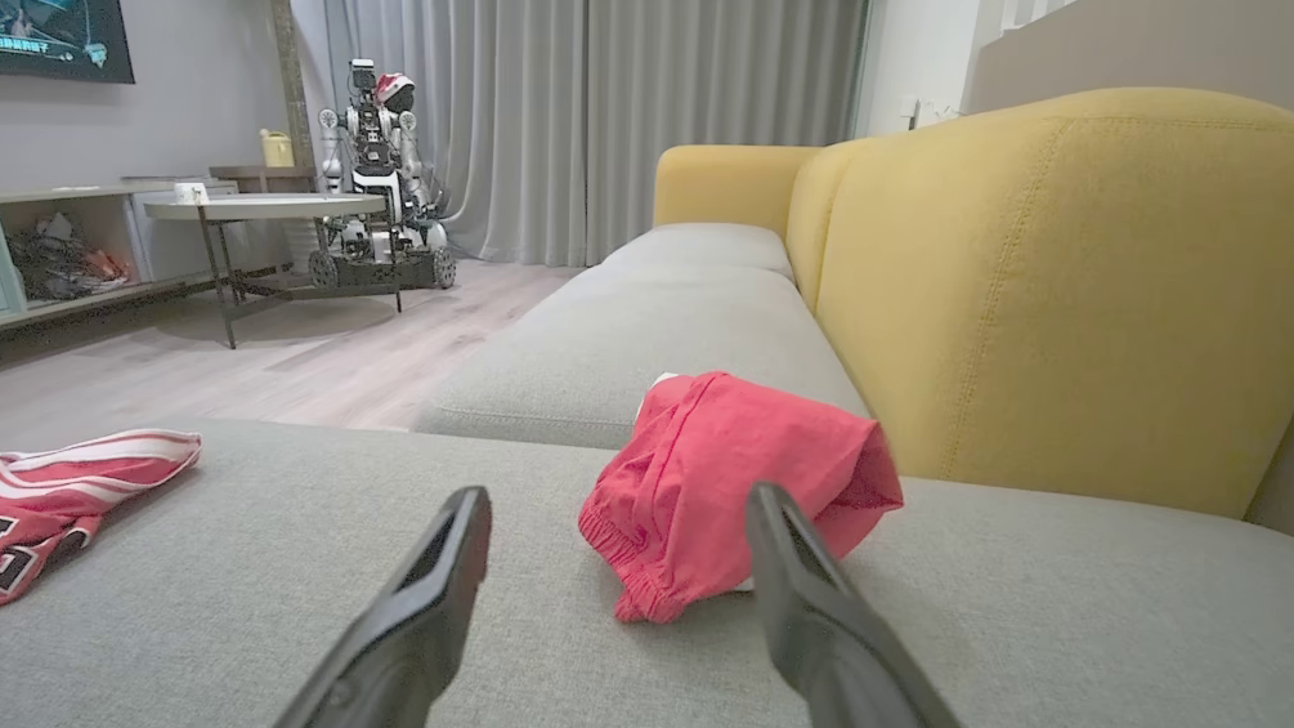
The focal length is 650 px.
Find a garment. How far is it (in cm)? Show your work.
Location: (729, 433)
Opposite edges: (581, 531), (875, 422)
Size in pixels = √((875 - 581)² + (531 - 422)²) = 314 px
Actual size ≈ 15.3 cm
Depth = focal length · actual size / size in pixels = 650 · 15.3 / 314 = 31.7 cm
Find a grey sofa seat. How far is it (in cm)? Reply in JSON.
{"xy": [1176, 665], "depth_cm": 30.4}
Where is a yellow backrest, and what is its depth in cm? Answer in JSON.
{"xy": [1084, 253], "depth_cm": 50.8}
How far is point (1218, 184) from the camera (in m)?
0.470
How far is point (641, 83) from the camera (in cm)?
339.1
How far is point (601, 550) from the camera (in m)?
0.325
